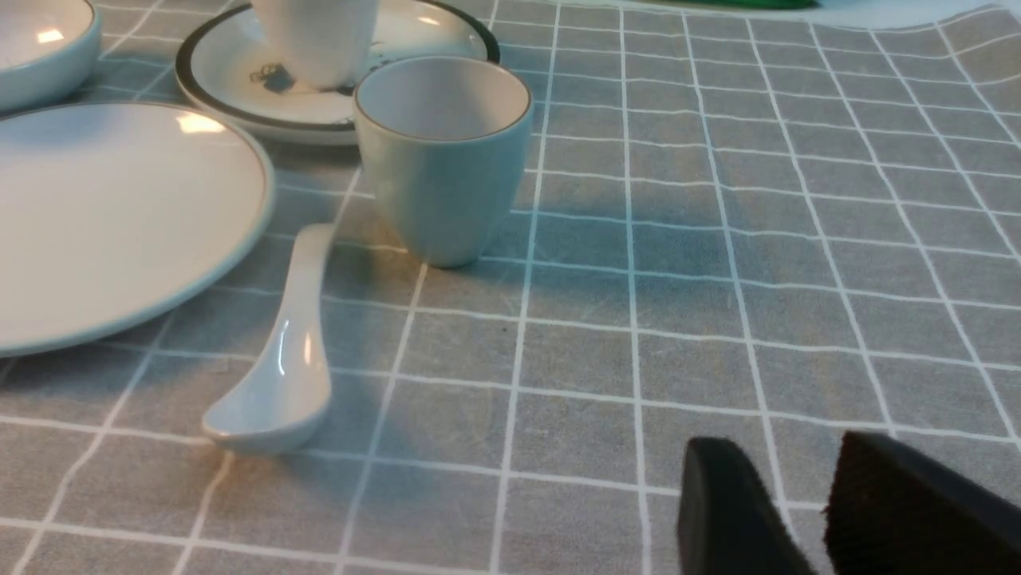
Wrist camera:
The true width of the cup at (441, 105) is 0.07 m.
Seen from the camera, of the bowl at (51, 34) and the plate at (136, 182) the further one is the bowl.
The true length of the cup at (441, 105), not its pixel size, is 0.09 m.
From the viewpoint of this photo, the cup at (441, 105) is 0.33 m away.
